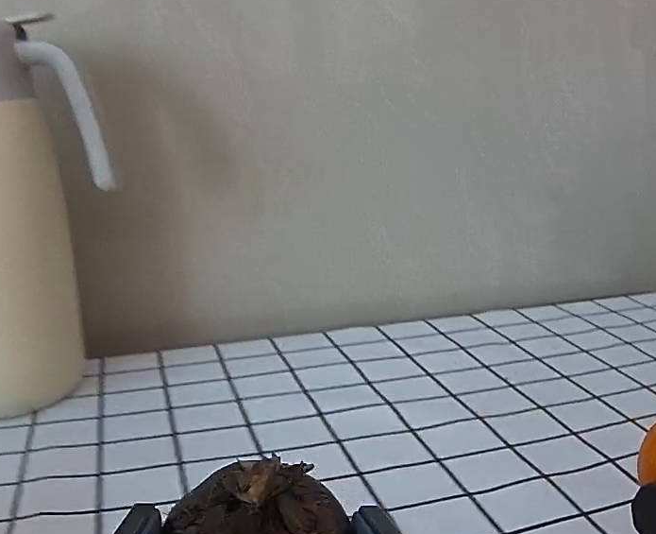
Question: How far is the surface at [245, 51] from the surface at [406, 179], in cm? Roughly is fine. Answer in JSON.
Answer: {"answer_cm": 19}

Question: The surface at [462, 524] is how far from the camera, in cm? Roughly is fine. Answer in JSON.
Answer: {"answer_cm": 33}

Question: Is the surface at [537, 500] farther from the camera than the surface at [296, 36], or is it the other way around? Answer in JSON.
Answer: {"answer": "surface at [296, 36]"}

